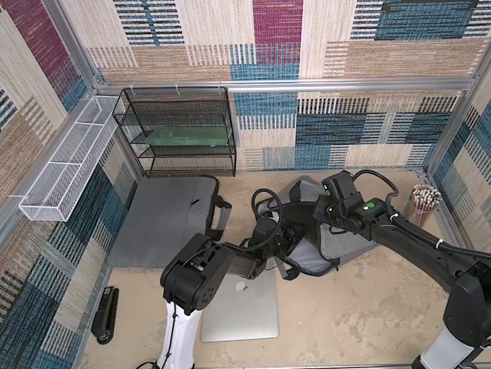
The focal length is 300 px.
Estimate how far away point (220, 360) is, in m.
0.799
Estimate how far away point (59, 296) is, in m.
0.800
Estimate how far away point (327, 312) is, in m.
0.875
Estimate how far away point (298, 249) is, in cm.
98.4
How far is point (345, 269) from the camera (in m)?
0.936
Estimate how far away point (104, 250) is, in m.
1.009
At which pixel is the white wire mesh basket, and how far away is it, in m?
(53, 196), 0.716 m
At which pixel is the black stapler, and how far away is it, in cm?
(102, 326), 80.3 cm
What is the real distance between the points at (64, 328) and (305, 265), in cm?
68.8
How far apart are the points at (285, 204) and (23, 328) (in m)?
0.703
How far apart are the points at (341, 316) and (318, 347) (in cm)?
10.9
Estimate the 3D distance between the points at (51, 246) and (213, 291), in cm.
50.0
